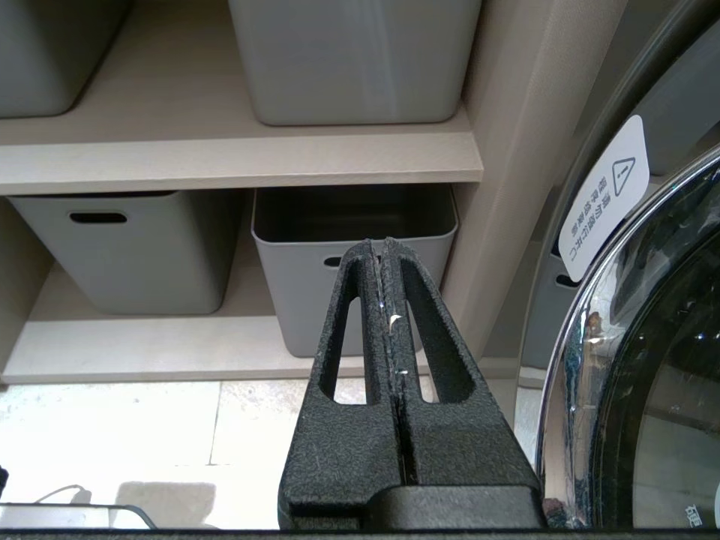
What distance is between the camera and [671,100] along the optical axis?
24.5cm

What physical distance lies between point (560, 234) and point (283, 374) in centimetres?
58.9

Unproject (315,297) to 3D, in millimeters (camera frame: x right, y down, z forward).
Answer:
(-63, 38, 671)

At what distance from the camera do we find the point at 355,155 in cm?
51.4

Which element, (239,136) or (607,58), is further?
(239,136)

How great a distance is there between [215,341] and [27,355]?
12.57 inches

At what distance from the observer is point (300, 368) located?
0.813 m

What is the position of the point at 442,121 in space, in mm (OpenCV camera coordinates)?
(91, -166, 542)

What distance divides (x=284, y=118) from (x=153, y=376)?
51.9 cm

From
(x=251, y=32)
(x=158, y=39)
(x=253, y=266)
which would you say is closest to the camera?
(x=251, y=32)

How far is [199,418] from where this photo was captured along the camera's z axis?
77.6cm

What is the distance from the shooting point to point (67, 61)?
20.79 inches

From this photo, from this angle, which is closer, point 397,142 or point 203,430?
point 397,142

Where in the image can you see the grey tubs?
[307, 295]

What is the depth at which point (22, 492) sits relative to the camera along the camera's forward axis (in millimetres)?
692

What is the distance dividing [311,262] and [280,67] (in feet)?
0.765

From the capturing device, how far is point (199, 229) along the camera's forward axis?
27.74 inches

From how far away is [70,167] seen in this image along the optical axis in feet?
1.627
